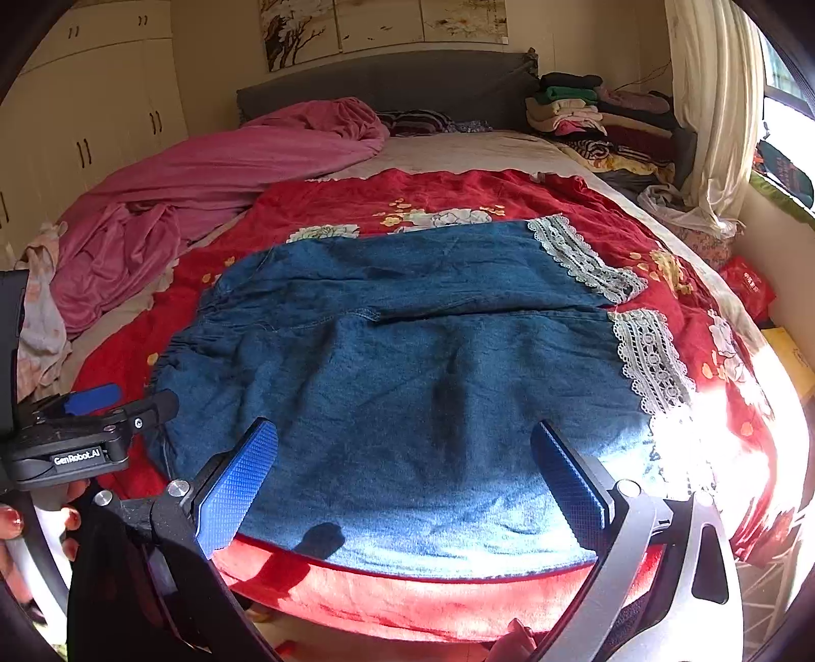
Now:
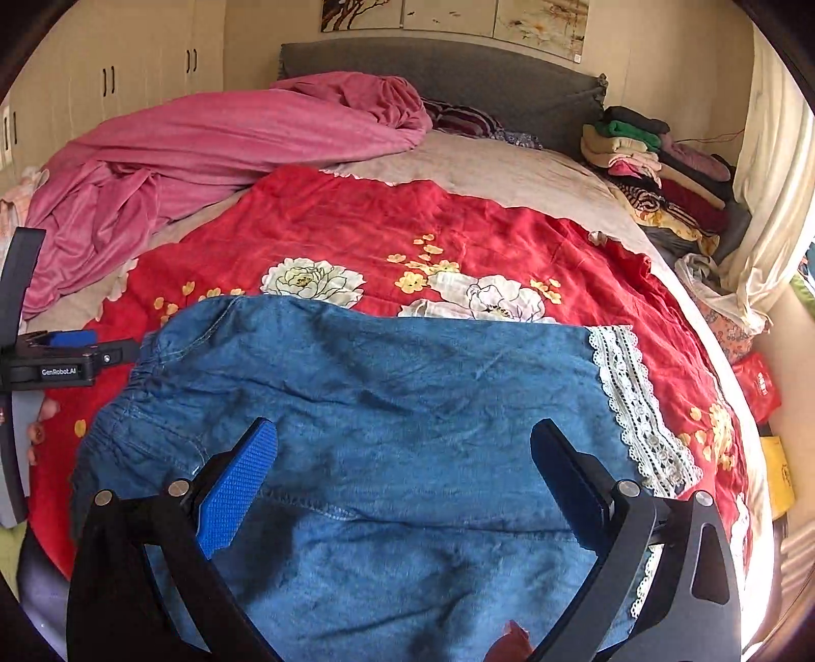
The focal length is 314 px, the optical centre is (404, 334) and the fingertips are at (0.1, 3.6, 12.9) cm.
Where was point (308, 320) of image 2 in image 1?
[326, 247]
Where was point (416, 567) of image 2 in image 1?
[424, 337]
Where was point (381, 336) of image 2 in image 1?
[376, 242]
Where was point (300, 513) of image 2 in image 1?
[339, 317]
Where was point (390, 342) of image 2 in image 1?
[383, 244]
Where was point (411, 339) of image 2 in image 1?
[396, 239]
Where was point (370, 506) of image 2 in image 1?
[384, 303]
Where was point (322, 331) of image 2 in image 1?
[337, 250]
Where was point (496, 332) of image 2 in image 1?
[454, 229]
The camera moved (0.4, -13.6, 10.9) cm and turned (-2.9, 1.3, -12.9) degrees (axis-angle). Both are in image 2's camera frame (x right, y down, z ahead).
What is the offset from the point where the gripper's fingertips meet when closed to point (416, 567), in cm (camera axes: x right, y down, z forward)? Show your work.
In image 1: (424, 337)
Lens distortion: too large to triangulate
Estimated depth: about 13.7 cm
Right of the camera: about 0.7 cm
Down from the camera: about 12.8 cm
Offset = (right, down, depth) - fingertips = (0.7, 12.8, 13.7) - (0.1, 3.6, 12.9) = (0.6, 9.2, 0.8) cm
Between the fingers? no
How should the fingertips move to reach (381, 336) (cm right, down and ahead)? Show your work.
In image 1: (376, 242)
Lens distortion: small
With the camera's turn undone = (376, 242) rotated by (2.9, -1.3, 12.9) degrees = (392, 220)
Parallax in y = 220 - 336 = -116 px
Pixels from centre = 220 - 334 = -114 px
Depth = (focal length * move down - pixels from centre * move ahead) / parallax = (314 * (-13.6) - (-114) * 10.9) / (-116) = (-4270.4 - (-1242.6)) / (-116) = -3027.8 / (-116) = 26.1 cm
Right of the camera = (x - centre x) * depth / focal length = (381 - 404) * 26.1 / 314 = -1.9 cm
Down from the camera = (y - centre y) * depth / focal length = (336 - 334) * 26.1 / 314 = 0.2 cm
Offset = (right, down, depth) - fingertips = (-1.9, 0.2, 26.1) - (0.1, 3.6, 12.9) = (-2.0, -3.4, 13.2) cm
Between the fingers? no
